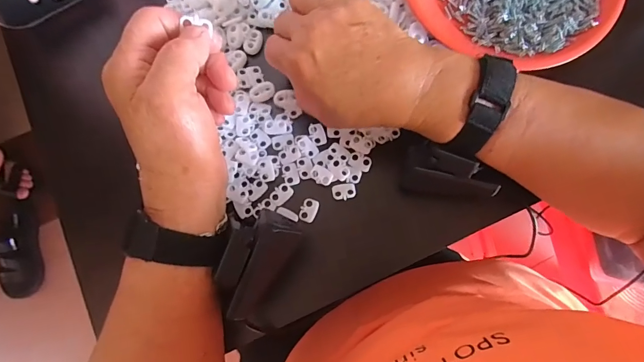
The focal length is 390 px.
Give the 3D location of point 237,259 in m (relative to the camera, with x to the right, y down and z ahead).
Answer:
(-0.052, 0.048, 0.239)

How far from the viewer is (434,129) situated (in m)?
0.26

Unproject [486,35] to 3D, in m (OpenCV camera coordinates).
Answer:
(0.144, -0.127, 0.333)

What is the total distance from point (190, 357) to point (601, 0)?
42.3cm

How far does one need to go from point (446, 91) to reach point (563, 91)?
0.264 ft

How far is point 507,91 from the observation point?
0.25 meters

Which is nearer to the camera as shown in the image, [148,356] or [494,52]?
[148,356]

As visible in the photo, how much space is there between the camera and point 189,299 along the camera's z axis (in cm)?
23.7

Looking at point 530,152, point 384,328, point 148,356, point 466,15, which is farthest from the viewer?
point 466,15

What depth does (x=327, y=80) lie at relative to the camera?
0.27 m

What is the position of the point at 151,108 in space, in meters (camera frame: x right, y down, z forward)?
(-0.088, -0.037, 0.205)

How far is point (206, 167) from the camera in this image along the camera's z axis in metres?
0.23

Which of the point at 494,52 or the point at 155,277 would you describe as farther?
the point at 494,52

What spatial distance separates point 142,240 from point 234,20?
0.22 meters

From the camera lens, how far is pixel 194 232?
0.23 m

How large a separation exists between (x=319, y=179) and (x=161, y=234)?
0.13 m

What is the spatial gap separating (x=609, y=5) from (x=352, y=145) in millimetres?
248

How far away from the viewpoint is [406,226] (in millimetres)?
312

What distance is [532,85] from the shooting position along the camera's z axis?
255 mm

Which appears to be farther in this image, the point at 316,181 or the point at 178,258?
the point at 316,181

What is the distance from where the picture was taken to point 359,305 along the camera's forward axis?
37.9 cm

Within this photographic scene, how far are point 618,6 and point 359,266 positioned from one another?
307 mm

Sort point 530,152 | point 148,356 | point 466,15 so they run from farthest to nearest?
point 466,15, point 530,152, point 148,356
